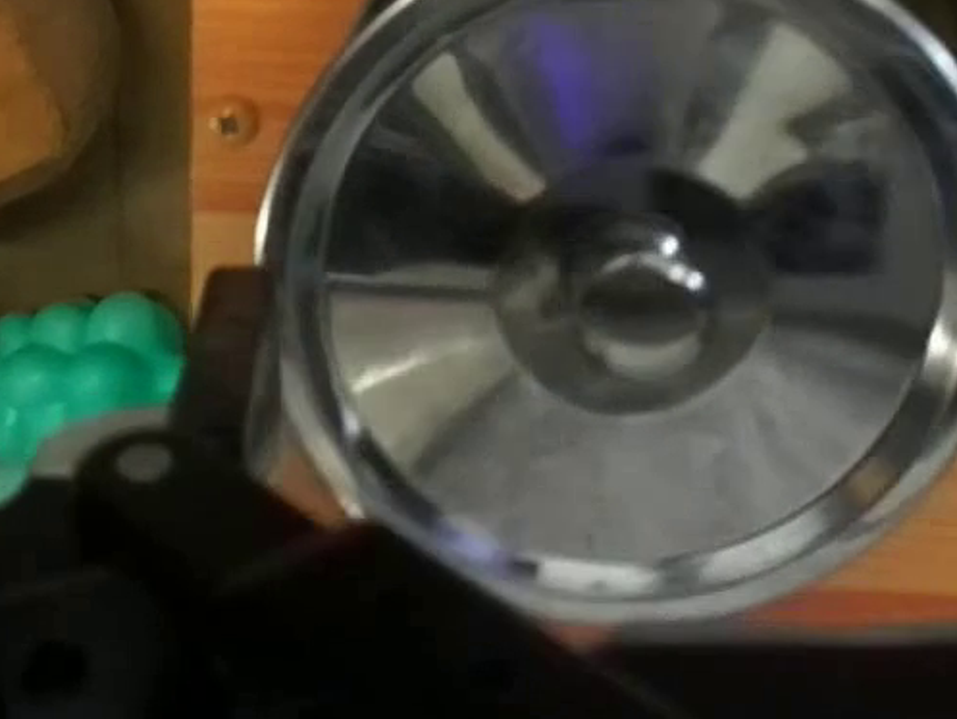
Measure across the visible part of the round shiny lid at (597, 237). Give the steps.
Real span ≈ 9.7 cm
Edge pixels: (324, 77), (954, 446)
Span in pixels = √((954 - 324)² + (446 - 77)²) = 730 px
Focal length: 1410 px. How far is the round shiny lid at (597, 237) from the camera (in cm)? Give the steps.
Depth = focal length · real span / span in pixels = 1410 · 9.7 / 730 = 18.7 cm
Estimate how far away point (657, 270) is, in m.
0.184
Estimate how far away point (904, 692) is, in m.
0.090
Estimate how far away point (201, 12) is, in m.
0.215
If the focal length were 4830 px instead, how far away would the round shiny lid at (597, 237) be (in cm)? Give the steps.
Depth = focal length · real span / span in pixels = 4830 · 9.7 / 730 = 64.2 cm
